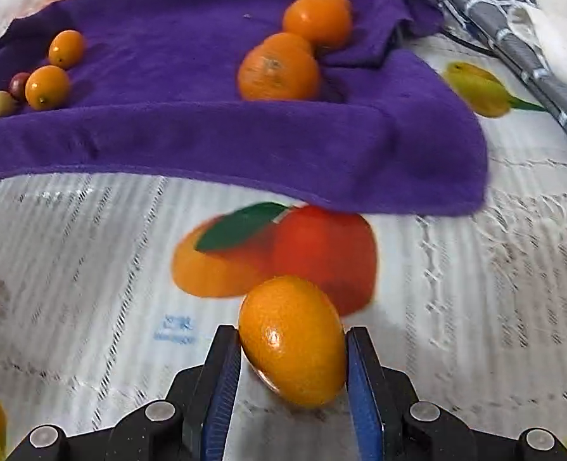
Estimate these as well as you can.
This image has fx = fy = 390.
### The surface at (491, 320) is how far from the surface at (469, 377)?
0.025 m

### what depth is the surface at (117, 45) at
0.279 m

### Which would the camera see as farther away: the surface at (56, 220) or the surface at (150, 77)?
The surface at (150, 77)

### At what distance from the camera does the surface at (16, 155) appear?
0.190 m

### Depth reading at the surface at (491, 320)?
0.131 m

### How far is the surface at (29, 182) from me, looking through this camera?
0.197 m

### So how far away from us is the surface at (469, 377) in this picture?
0.120 m

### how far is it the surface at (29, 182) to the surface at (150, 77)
0.105 m

